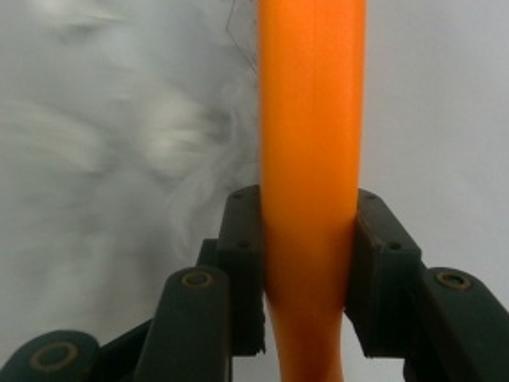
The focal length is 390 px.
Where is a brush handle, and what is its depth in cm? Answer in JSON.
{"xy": [309, 108], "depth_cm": 7.9}
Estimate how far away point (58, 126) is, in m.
0.149
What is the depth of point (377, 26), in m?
0.161
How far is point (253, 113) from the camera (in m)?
0.158
